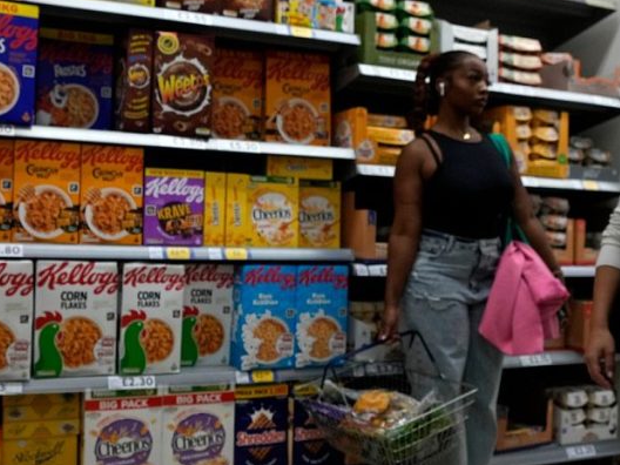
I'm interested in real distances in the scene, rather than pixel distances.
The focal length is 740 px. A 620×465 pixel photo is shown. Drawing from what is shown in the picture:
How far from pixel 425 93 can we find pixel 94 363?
5.56ft

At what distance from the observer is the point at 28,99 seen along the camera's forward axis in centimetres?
275

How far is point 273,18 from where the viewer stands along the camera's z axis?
3.13m

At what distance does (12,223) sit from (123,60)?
0.79 meters

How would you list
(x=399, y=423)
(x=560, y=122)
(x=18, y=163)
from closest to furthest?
(x=399, y=423) < (x=18, y=163) < (x=560, y=122)

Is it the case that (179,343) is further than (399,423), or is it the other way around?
(179,343)

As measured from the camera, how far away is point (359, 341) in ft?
10.8

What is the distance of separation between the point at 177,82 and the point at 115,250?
0.71m

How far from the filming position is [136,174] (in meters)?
2.96

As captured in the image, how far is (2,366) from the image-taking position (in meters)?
2.71

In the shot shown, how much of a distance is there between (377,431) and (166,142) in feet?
4.51

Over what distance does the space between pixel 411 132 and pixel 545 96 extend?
0.76 meters

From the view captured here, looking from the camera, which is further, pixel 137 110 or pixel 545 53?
pixel 545 53

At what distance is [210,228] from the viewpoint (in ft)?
10.1

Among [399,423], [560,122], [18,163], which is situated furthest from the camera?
[560,122]

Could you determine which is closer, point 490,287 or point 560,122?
point 490,287

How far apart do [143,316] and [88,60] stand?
111 cm

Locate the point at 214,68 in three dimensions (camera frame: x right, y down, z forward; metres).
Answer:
(-0.41, -0.71, 3.18)

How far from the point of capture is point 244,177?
3.12 meters

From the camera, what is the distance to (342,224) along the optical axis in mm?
3438

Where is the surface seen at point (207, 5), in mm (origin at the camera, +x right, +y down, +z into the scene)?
(-421, -931, 3014)

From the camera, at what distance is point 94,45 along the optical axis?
3.11 m

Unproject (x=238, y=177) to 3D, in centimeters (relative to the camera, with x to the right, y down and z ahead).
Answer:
(-30, -23, 311)
